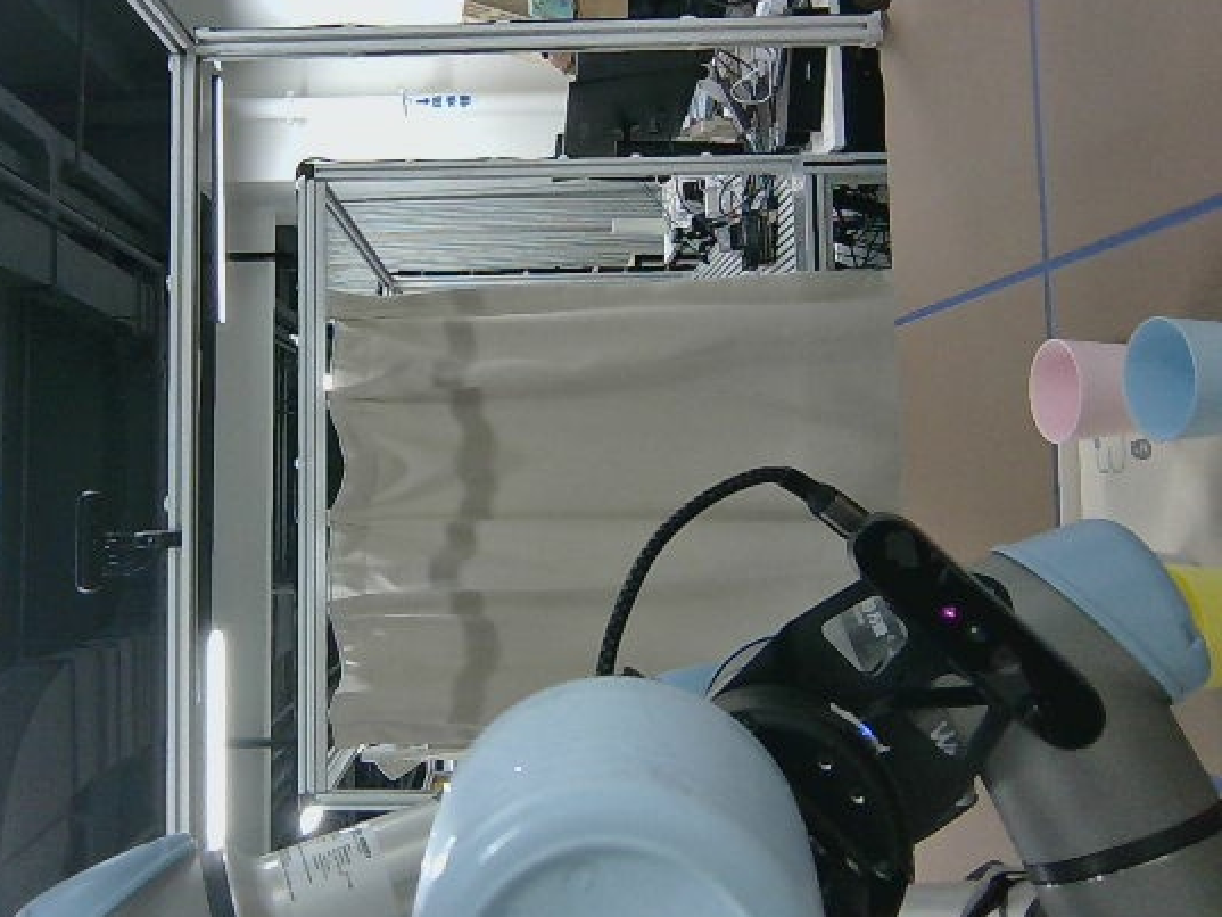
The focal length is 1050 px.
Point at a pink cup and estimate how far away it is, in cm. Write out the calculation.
Position in the image: (1077, 378)
Edge pixels: (1074, 342), (1082, 435)
Apparent span = √((1082 - 1074)² + (435 - 342)²) = 93 px
Physical span ≈ 6.5 cm
Depth = focal length × physical span / apparent span = 1050 × 6.5 / 93 = 73.4 cm
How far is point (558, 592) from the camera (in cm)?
192.7
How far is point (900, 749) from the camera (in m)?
0.365
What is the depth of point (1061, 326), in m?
0.924
